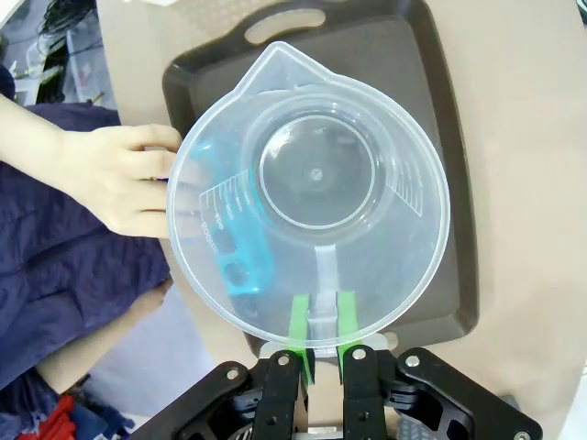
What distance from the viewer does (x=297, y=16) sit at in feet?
0.971

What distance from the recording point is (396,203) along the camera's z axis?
0.158 m

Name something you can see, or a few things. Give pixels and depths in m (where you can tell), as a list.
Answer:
- black tray (454, 110): 0.279 m
- clear measuring beaker (313, 175)
- small blue rack (235, 253): 0.141 m

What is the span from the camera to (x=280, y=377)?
0.316ft

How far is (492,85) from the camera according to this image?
28.8 cm

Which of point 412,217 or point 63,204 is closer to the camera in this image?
point 412,217

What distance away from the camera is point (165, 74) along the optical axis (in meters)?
0.314

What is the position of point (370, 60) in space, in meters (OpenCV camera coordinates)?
(0.075, -0.166, 0.302)

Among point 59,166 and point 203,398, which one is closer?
point 203,398

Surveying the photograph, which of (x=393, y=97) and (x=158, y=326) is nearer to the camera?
(x=393, y=97)

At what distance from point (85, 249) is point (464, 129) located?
18.27 inches

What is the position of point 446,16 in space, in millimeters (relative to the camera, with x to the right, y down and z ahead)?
(156, -217, 274)

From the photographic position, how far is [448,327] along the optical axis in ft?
1.205

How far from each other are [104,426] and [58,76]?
7.953 feet

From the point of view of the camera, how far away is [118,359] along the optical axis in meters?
1.903

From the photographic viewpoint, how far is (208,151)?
116mm

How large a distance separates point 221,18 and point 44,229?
31.6 centimetres
